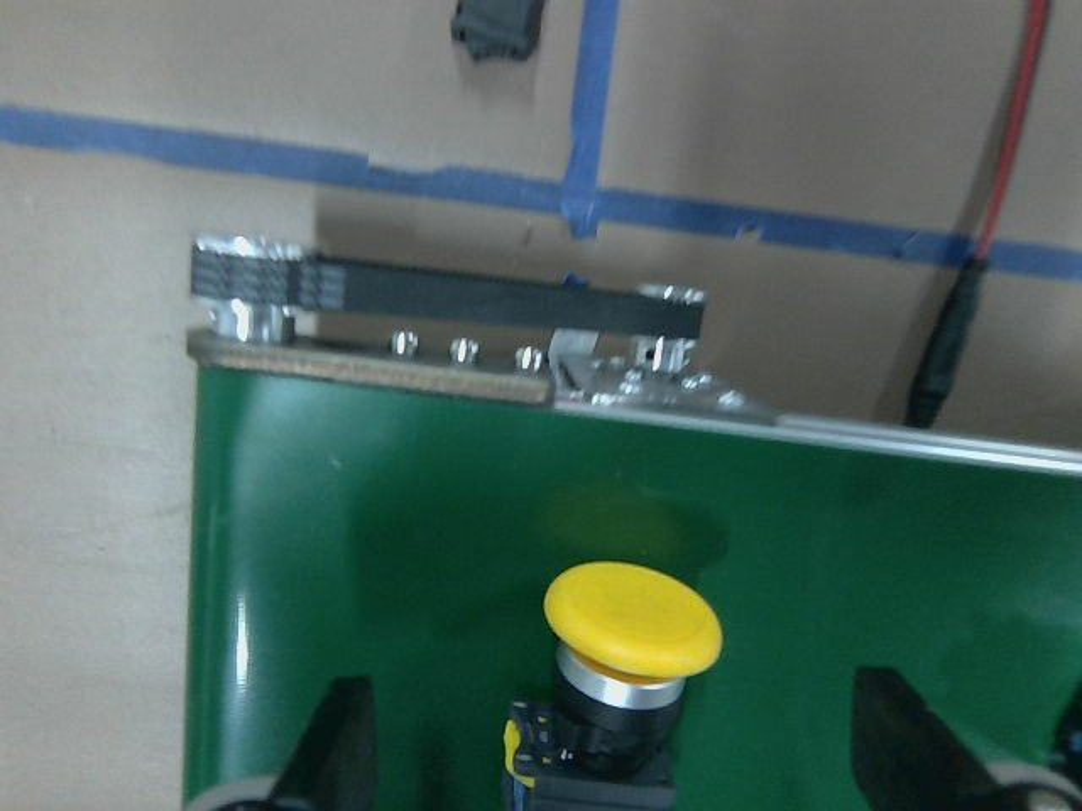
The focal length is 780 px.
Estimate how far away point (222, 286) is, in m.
0.166
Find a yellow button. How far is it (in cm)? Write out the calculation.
Location: (633, 620)
Opposite edges: (550, 588), (719, 652)
Size in pixels = sqrt((719 - 550)^2 + (652 - 588)^2) = 181 px
True size: about 3.9 cm
Distance from the camera = focal length * true size / size in pixels = 780 * 3.9 / 181 = 16.8 cm
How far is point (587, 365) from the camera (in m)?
0.199
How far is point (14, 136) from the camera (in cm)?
21.9
